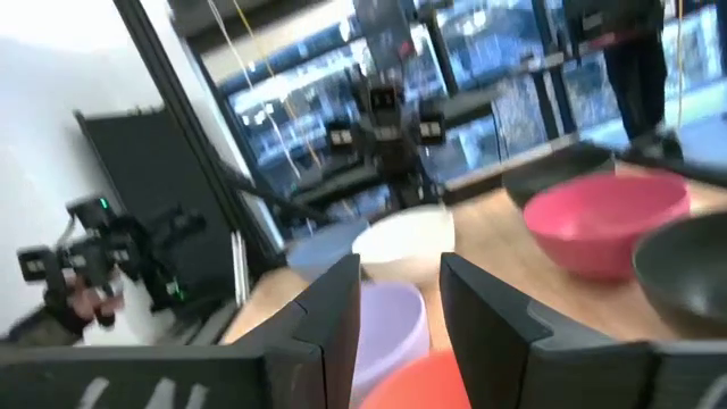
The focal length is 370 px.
How much reach is still needed along the approach axis to get level with the red bowl at column 588, row 217? 332 mm.
lateral offset of the red bowl at column 588, row 217 from the gripper fingers? 265 mm right.
How far is it from the fingertips to the white bowl at column 398, row 265? 361 mm.
